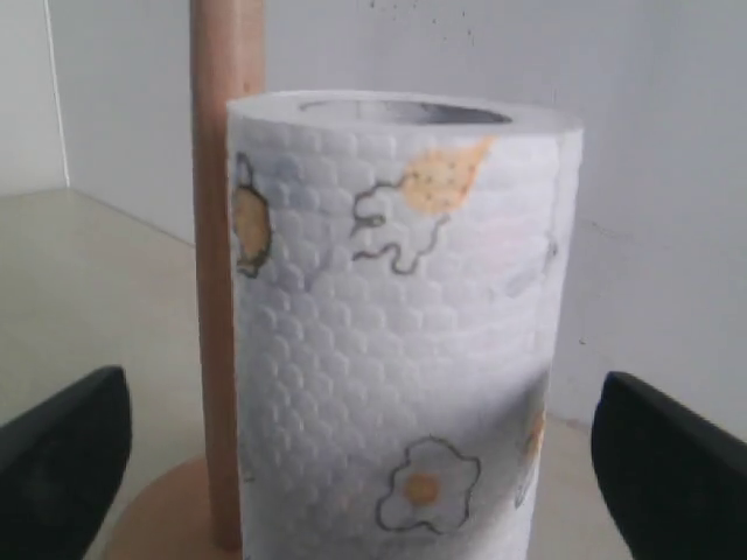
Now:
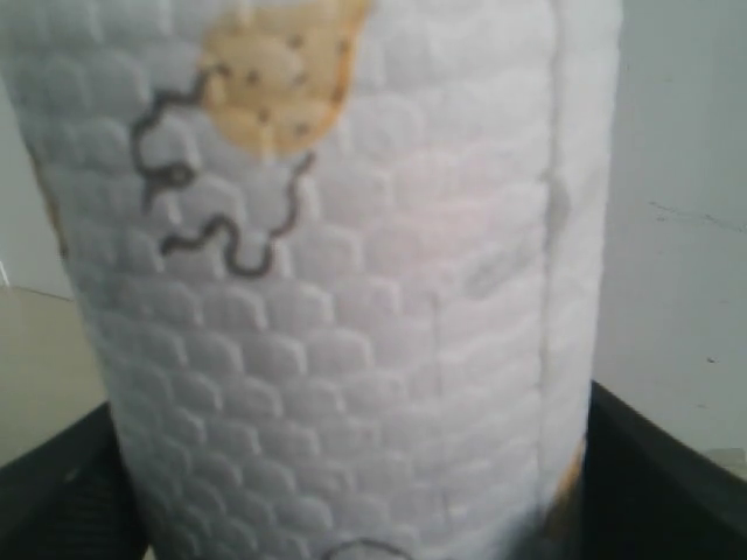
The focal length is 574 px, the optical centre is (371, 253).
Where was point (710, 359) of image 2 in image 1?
[582, 344]
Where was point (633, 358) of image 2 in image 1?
hidden
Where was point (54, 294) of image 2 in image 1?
[102, 201]
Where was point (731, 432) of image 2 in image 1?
[590, 409]
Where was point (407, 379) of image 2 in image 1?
moved
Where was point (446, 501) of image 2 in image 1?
moved
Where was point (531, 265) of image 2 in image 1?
moved
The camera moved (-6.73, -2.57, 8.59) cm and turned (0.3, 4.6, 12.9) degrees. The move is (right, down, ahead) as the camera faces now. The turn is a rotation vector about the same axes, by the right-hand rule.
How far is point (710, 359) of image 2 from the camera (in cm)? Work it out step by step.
In image 1: (582, 344)
Lens distortion: small
Without the rotation = (582, 344) rotated by (-0.3, -4.6, -12.9) degrees = (546, 302)
Disparity in x = 546 - 710 = -164 px
Pixels from centre = 546 - 371 = 175 px
Depth = (focal length * move right - pixels from centre * move ahead) / disparity = (574 * (-6.73) - 175 * 8.59) / (-164) = (-3863.02 - 1503.25) / (-164) = -5366.27 / (-164) = 32.7 cm
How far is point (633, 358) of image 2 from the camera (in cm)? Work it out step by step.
In image 1: hidden, so can't triangulate
Depth by eye: about 35.7 cm
